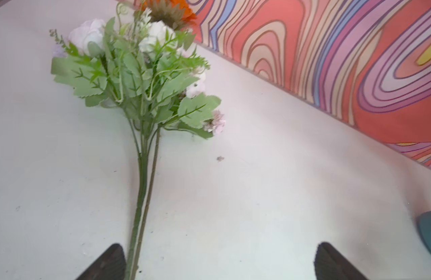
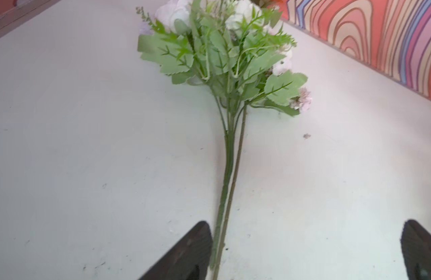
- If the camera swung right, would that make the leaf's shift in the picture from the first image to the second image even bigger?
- No.
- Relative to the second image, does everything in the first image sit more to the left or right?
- Left.
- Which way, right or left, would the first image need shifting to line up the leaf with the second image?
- Right.
